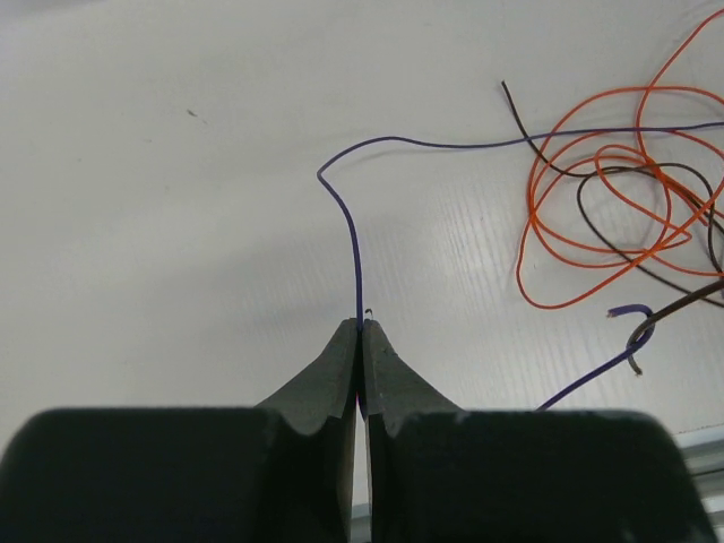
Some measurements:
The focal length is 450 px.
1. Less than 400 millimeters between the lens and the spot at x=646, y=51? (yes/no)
yes
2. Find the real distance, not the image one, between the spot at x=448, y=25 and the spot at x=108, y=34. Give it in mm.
I'd say 219 millimeters.
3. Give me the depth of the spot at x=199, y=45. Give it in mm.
Its depth is about 280 millimeters.
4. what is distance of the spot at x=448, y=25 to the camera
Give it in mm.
265 millimeters, roughly.
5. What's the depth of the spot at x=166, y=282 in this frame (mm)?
289 millimeters.
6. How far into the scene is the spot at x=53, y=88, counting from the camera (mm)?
Estimated at 291 millimeters.
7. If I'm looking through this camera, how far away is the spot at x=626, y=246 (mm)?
I'd say 261 millimeters.
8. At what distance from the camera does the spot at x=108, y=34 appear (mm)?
About 285 millimeters.
